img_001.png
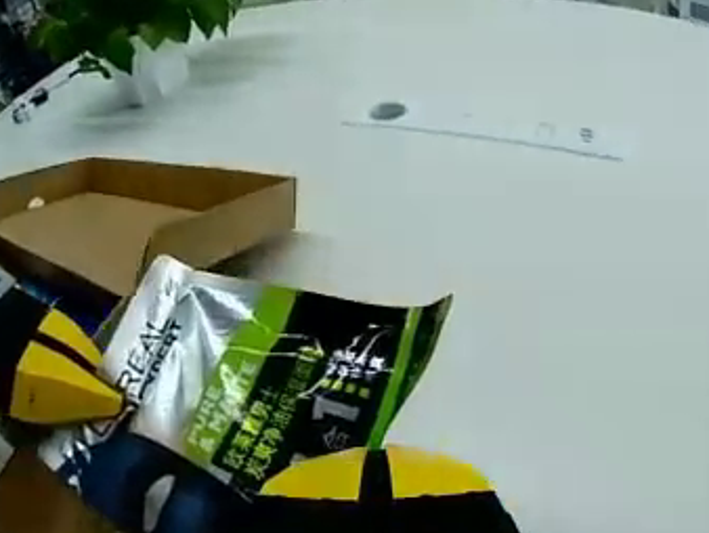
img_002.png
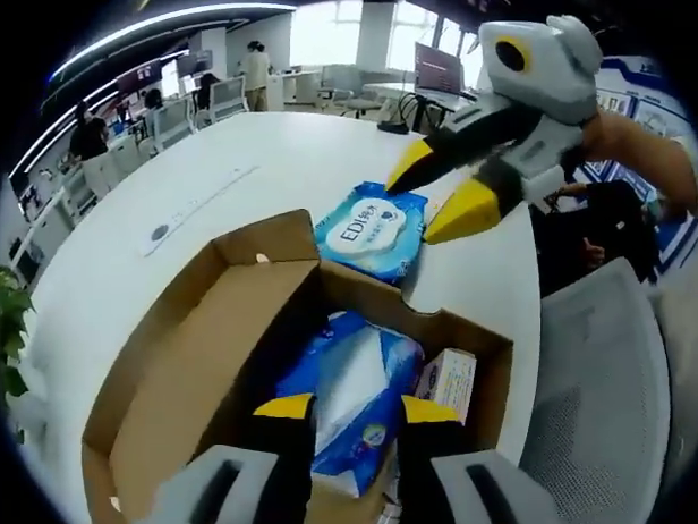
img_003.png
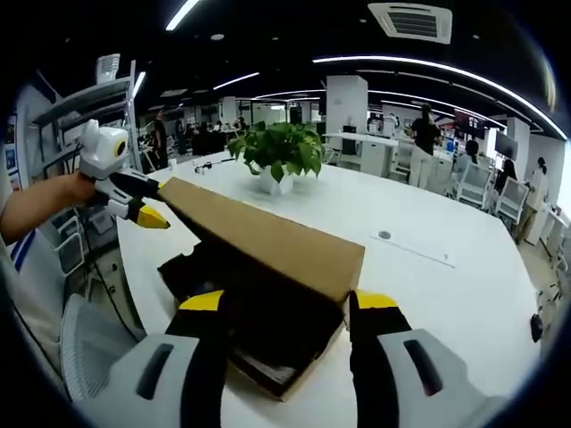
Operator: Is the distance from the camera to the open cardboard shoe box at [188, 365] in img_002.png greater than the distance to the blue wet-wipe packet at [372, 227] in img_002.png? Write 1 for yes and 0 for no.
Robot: 0
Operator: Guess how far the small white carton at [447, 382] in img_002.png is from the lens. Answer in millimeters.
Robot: Approx. 137 millimeters.
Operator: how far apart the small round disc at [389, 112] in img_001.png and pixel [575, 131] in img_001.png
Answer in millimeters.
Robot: Approx. 199 millimeters.
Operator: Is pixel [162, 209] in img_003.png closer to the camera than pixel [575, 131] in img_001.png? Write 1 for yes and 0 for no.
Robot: 0
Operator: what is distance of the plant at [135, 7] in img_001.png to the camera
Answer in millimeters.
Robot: Approx. 516 millimeters.
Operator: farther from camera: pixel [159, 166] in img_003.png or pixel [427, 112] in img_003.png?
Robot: Pixel [159, 166] in img_003.png.
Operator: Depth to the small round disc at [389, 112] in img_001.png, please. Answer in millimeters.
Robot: Approx. 460 millimeters.
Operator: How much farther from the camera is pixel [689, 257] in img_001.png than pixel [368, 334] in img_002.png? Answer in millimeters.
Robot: 85 millimeters.
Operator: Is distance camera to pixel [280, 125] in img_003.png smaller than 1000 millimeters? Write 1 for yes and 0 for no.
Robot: 1
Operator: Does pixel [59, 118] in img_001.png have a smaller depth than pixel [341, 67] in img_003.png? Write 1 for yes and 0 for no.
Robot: 1
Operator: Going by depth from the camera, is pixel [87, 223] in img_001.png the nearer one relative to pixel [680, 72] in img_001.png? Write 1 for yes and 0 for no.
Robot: 1
